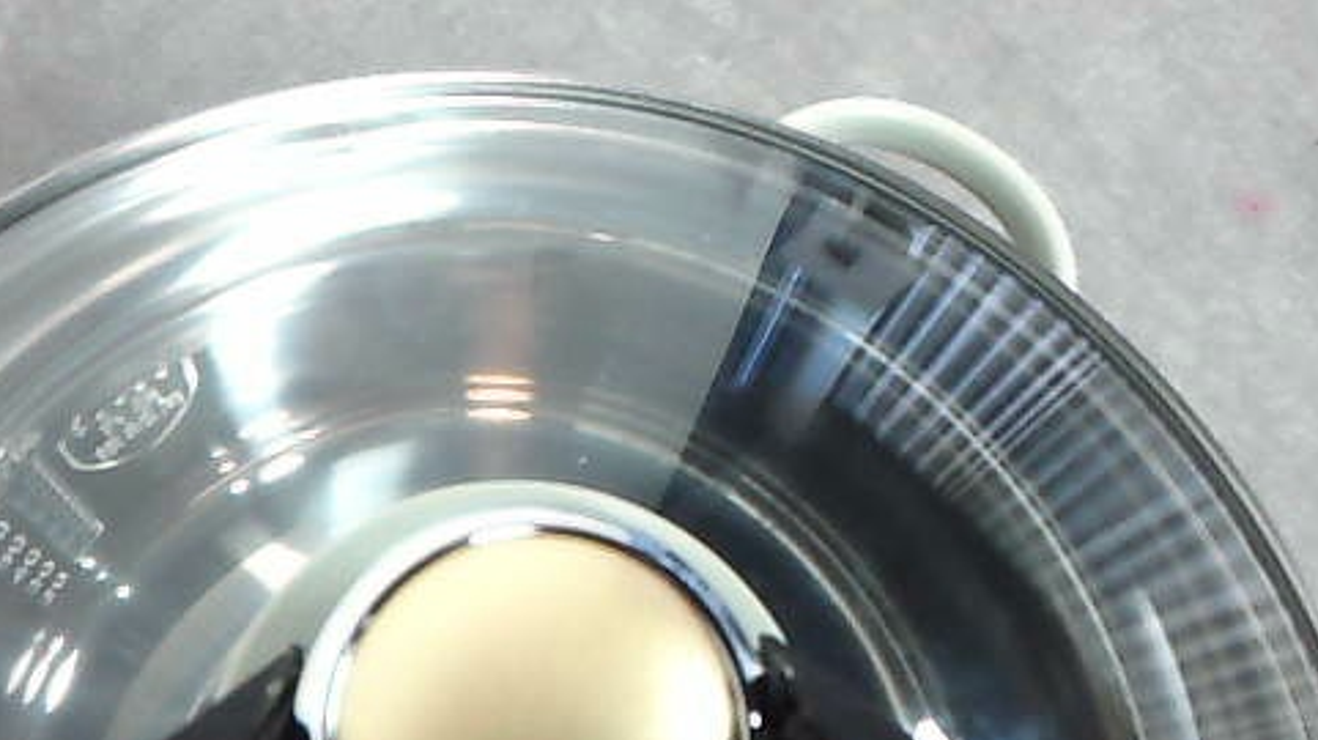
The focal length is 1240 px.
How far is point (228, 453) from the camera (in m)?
0.22
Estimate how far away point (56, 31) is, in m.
0.37
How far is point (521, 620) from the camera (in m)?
0.11
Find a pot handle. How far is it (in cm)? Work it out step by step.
Pixel: (952, 157)
Endpoints: (831, 99), (1066, 234)
Size in the image = sqrt((1066 - 831)^2 + (234 - 99)^2) = 271 px
Physical size: about 5.1 cm
Distance from the camera = focal length * physical size / size in the image = 1240 * 5.1 / 271 = 23.3 cm
